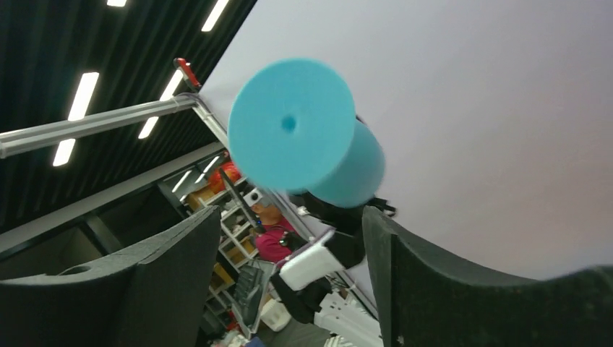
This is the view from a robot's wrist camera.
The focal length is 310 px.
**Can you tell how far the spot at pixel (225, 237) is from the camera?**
about 4441 millimeters

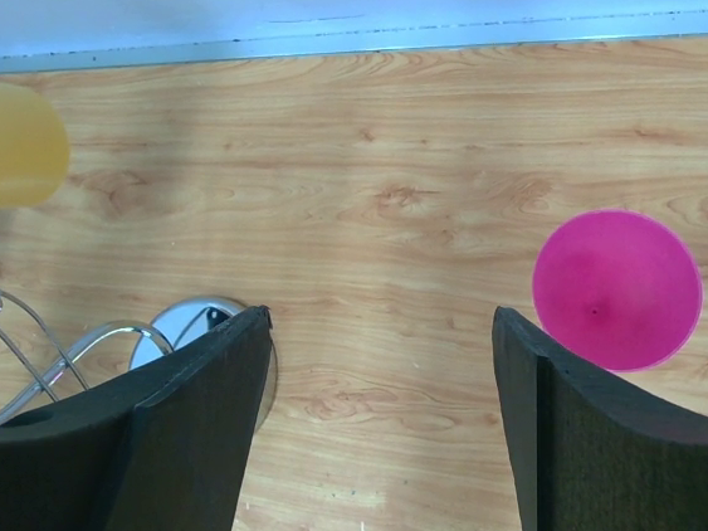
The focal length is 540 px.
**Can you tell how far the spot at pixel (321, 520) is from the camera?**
about 455 millimeters

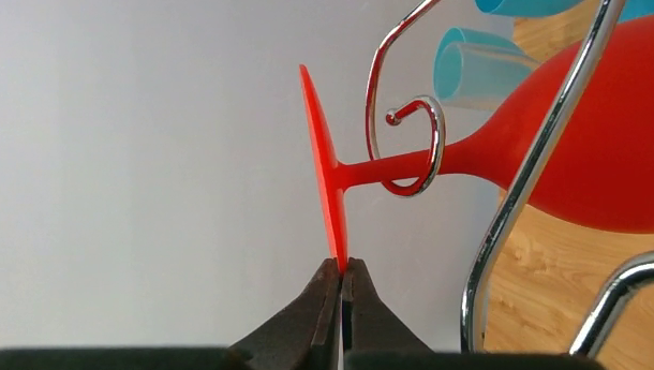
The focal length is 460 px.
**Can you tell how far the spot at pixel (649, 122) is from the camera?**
about 145 millimeters

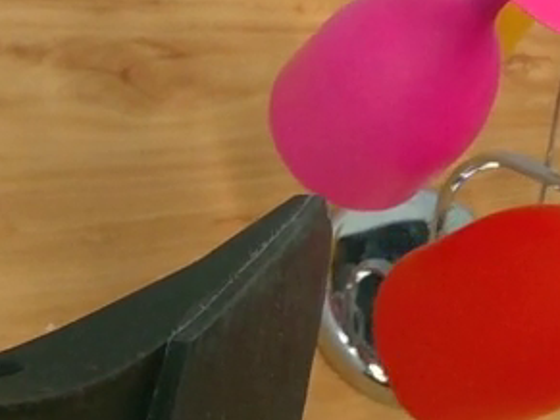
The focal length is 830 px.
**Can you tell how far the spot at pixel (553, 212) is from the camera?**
about 287 millimeters

